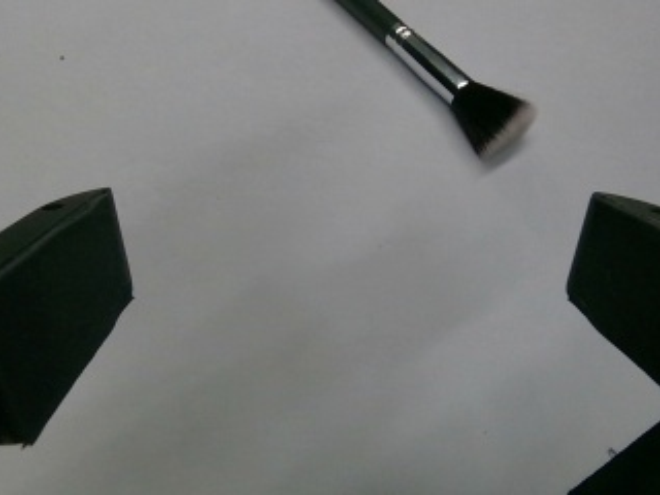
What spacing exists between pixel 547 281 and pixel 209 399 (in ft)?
0.428

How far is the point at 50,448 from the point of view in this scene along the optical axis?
137 millimetres

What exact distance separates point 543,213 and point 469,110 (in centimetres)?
5.3

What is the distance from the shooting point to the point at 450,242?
175 mm

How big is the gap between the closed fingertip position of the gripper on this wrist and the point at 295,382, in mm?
68

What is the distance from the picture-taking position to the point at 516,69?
214 millimetres

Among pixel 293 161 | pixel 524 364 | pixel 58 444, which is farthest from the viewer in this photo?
pixel 293 161

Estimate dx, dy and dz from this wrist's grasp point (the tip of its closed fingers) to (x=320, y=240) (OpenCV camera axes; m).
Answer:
(-0.007, 0.002, 0.064)

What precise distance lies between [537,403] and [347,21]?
0.188 m

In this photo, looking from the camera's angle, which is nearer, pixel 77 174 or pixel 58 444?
pixel 58 444

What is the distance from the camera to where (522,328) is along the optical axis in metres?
0.163

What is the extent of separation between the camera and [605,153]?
19.8 centimetres

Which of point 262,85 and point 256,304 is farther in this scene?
point 262,85

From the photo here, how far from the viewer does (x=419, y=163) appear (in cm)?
18.9

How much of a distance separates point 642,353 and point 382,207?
113 millimetres

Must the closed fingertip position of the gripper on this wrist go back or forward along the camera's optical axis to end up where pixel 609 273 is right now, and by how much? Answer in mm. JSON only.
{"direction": "back", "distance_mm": 25}

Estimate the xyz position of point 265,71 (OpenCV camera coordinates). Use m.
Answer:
(-0.030, -0.080, 0.204)

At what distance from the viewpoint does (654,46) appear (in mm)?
226

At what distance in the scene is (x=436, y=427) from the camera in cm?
14.8

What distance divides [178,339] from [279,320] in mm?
35

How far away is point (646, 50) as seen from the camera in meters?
0.225

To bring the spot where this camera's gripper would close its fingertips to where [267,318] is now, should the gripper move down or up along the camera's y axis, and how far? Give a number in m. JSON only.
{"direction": "down", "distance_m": 0.030}

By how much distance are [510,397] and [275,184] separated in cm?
11.7

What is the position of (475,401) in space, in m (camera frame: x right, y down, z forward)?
(0.049, 0.052, 0.152)

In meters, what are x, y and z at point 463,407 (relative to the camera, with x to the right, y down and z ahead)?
(0.045, 0.054, 0.151)

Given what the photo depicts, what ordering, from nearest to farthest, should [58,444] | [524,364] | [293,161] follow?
[58,444]
[524,364]
[293,161]
